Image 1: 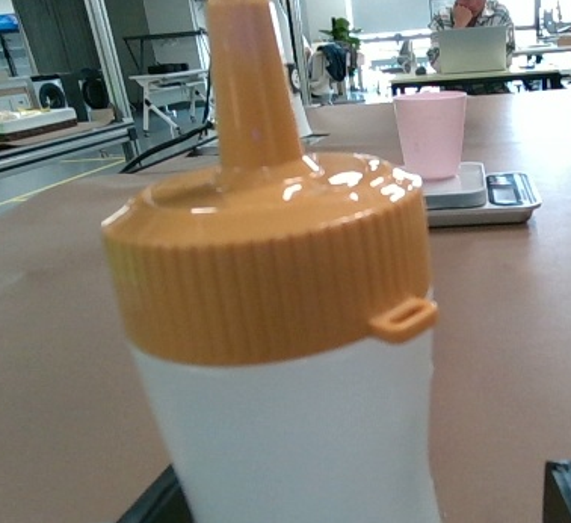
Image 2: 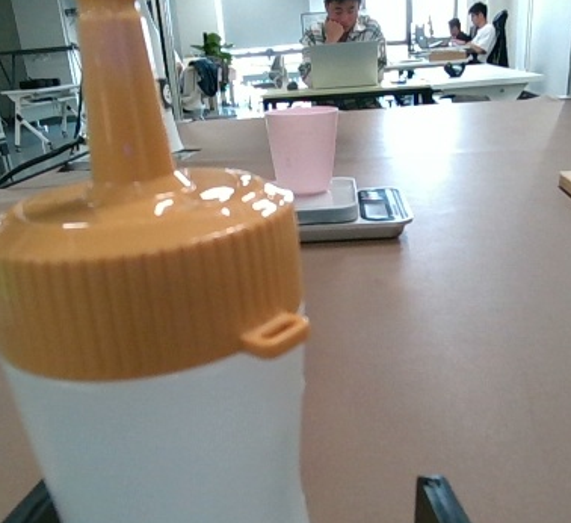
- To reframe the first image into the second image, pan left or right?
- right
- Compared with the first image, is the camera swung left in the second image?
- no
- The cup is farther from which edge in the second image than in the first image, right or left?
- right
